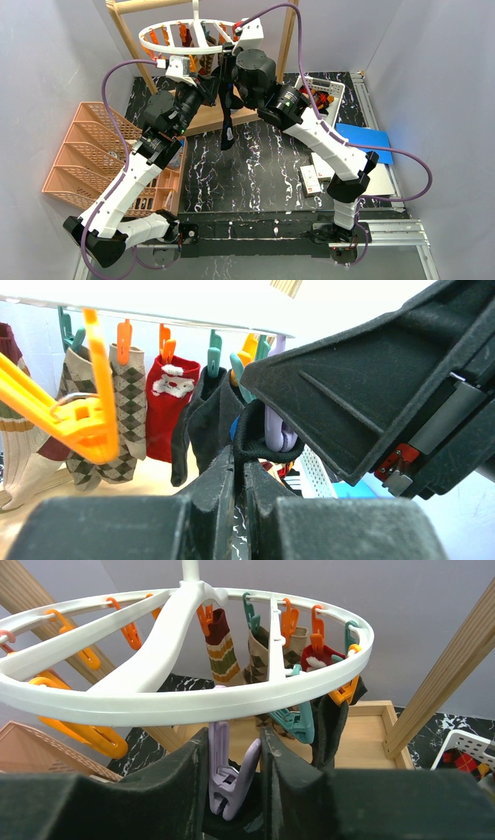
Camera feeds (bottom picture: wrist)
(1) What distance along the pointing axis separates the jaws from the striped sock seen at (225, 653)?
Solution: ~28.2 cm.
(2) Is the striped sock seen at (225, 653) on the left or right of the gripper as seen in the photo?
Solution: Left.
